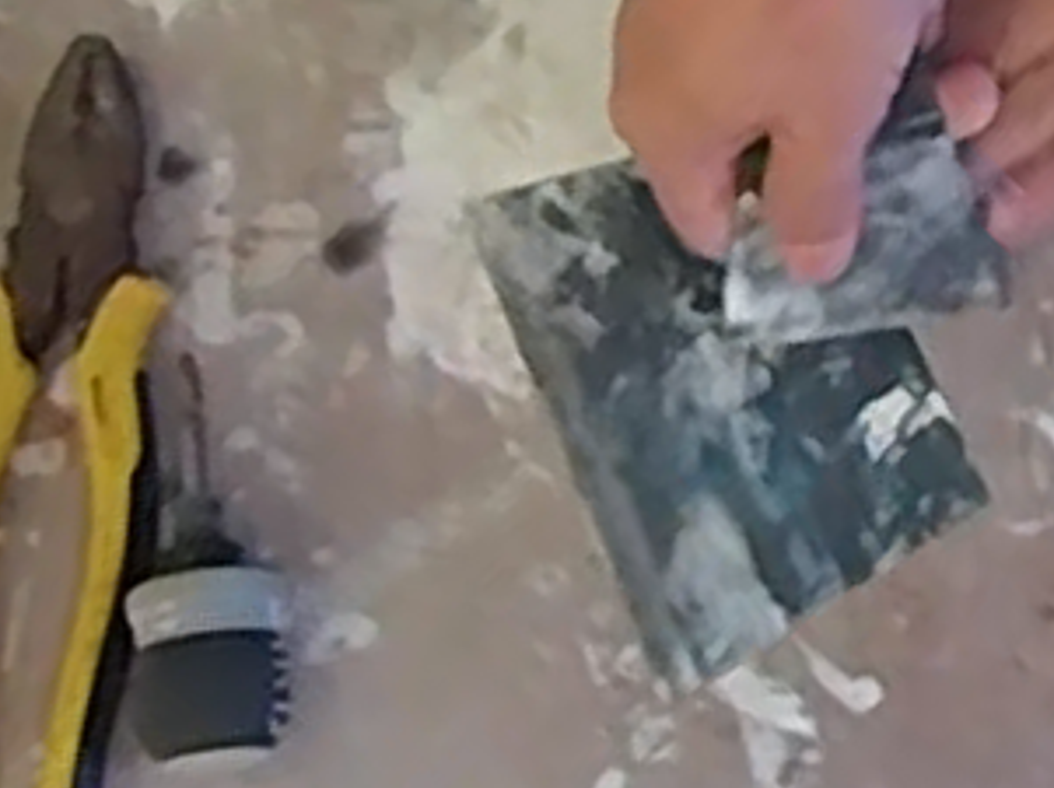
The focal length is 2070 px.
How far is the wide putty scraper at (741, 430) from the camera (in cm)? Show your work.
Edge pixels: (578, 170), (779, 641)
True span ≈ 13.9 cm
Apparent span = √((779 - 578)² + (641 - 170)²) = 512 px
Depth = focal length · true span / apparent span = 2070 · 13.9 / 512 = 56.2 cm
